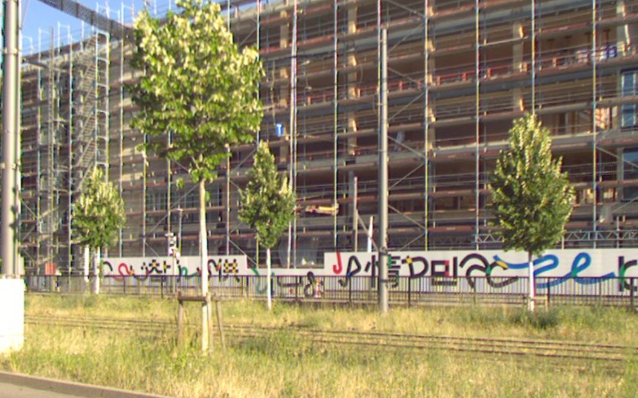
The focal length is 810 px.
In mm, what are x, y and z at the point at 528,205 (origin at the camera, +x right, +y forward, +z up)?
(6070, 24742, -222)

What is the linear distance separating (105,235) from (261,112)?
966 inches

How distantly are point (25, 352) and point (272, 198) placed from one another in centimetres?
1912

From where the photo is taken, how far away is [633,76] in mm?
43961

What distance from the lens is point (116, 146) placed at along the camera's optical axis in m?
65.1

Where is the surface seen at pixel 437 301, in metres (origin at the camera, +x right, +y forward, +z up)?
(4.97, 35.08, -4.28)

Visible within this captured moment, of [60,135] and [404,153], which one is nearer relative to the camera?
[404,153]

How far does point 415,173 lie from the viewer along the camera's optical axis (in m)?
54.3

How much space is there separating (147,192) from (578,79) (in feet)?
106

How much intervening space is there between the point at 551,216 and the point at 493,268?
15370 mm

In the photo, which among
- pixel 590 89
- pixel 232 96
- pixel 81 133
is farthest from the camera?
pixel 81 133

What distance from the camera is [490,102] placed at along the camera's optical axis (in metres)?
50.7

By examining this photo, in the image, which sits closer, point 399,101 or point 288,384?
point 288,384

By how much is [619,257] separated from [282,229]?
15579 mm

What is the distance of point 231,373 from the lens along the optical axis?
998 cm

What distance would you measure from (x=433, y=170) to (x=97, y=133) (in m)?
29.2

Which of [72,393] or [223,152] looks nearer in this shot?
[72,393]

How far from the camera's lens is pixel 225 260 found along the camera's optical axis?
53700 millimetres

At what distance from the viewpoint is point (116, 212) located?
119 feet

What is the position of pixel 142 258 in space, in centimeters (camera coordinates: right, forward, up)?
(-1387, 6226, -449)

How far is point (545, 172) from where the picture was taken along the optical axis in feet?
81.2

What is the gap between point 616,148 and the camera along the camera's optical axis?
44.1 meters

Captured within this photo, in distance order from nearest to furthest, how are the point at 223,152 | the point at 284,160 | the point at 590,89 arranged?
the point at 223,152
the point at 590,89
the point at 284,160
